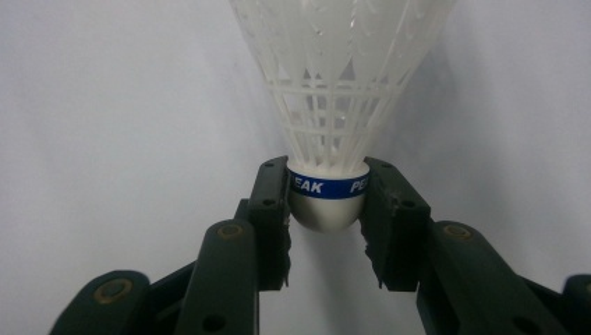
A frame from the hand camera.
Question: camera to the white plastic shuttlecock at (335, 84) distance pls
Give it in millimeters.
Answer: Around 64 mm.

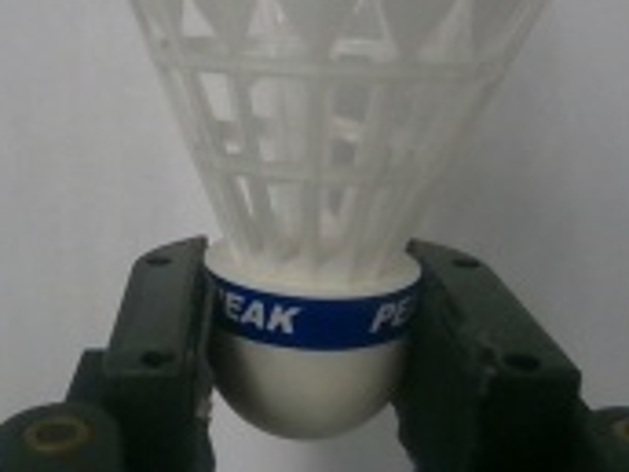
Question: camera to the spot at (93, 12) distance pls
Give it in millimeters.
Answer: Around 187 mm.

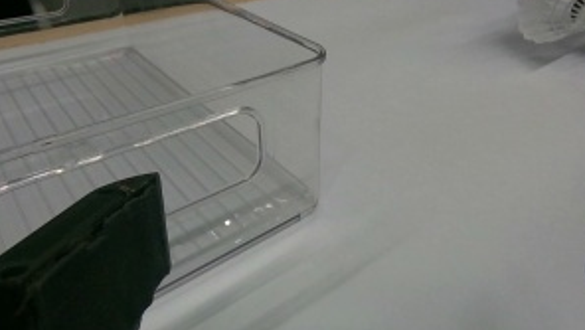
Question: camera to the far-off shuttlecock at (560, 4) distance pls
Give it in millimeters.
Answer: Around 336 mm.

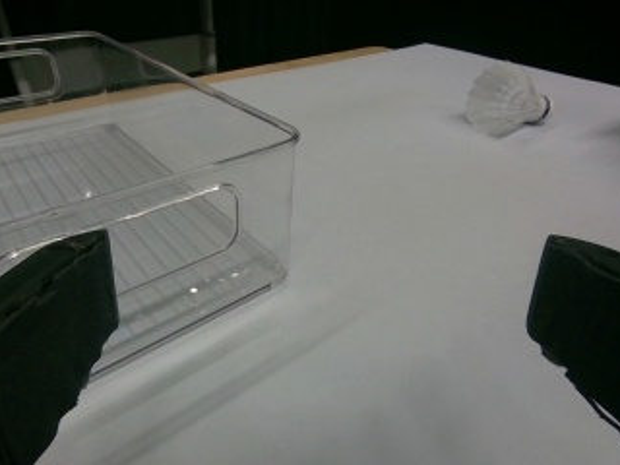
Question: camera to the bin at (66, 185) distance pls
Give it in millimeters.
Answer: Around 276 mm.

